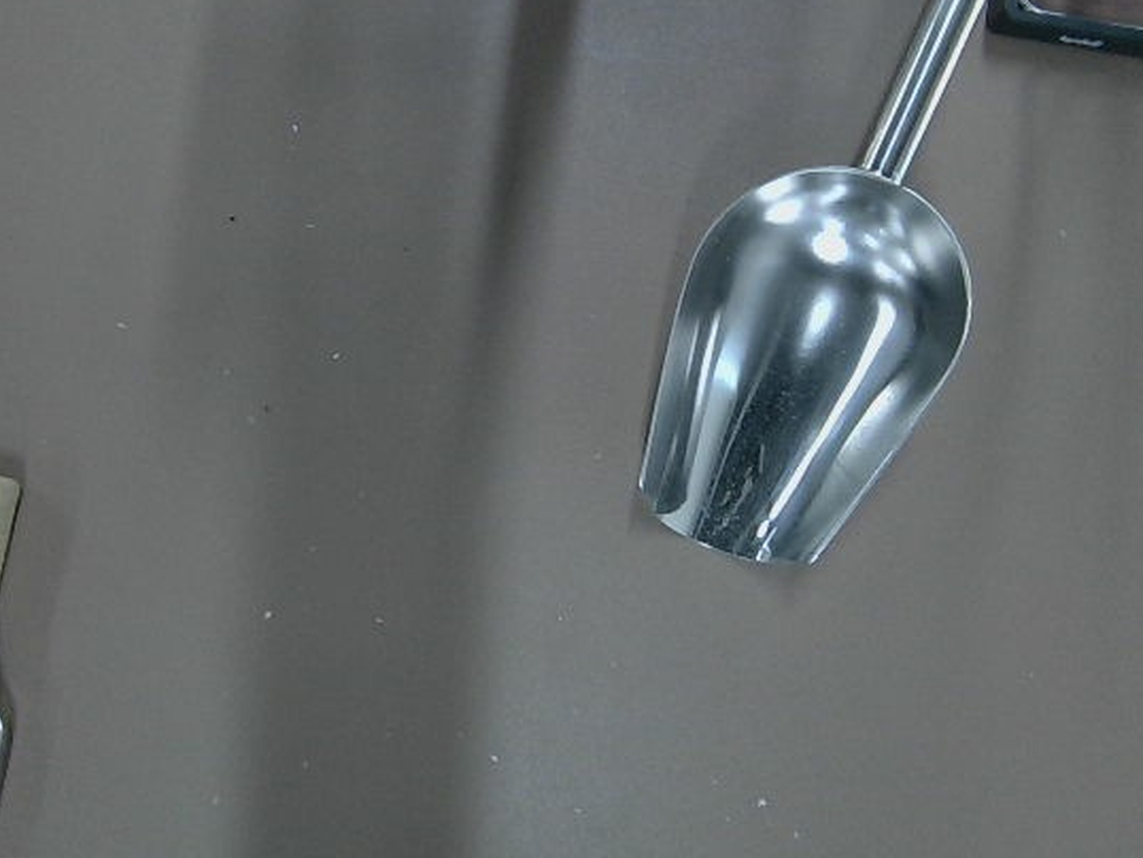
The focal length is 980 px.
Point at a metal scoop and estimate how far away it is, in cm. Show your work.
Position in the image: (804, 381)
Opposite edges: (772, 181), (972, 309)
Apparent span = √((972 - 772)² + (309 - 181)²) = 237 px
Real span ≈ 8.4 cm
Distance = focal length · real span / apparent span = 980 · 8.4 / 237 = 34.7 cm
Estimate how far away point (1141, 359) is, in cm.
38.0
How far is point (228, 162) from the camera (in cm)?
39.0
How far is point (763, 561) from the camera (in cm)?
36.8
